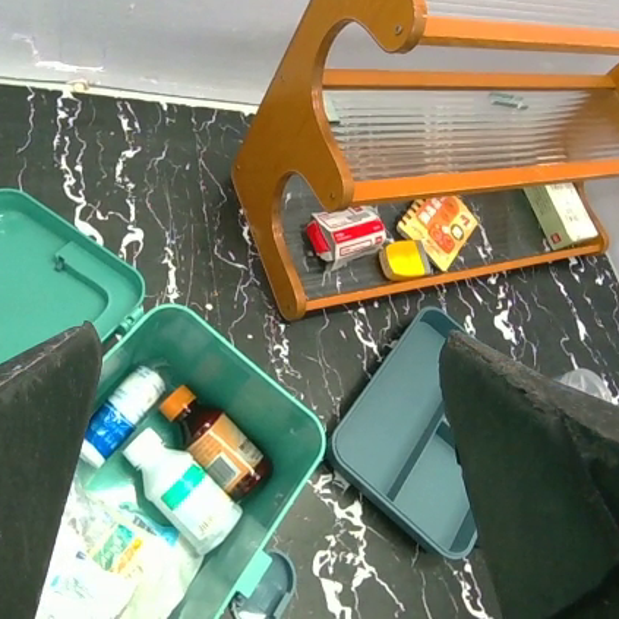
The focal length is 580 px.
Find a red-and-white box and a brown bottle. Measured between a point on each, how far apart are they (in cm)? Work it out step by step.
Red-and-white box: pixel (347, 234), depth ≈ 60.6 cm
Brown bottle: pixel (233, 461), depth ≈ 44.8 cm
Gap across the image ≈ 21.7 cm
Depth gap = 60.6 - 44.8 = 15.8 cm
Distance = sqrt(gap across the image^2 + depth gap^2) = sqrt(21.7^2 + 15.8^2) = 26.8 cm
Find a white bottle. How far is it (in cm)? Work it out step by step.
Position in the image: (182, 490)
Edge pixels: (134, 440), (224, 536)
Apparent span = sqrt((224 - 134)^2 + (536 - 440)^2) = 132 px
Real span ≈ 9.8 cm
Distance = focal length * real span / apparent span = 580 * 9.8 / 132 = 43.1 cm
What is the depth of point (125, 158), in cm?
60.0
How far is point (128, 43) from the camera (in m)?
0.611
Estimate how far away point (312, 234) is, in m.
0.615
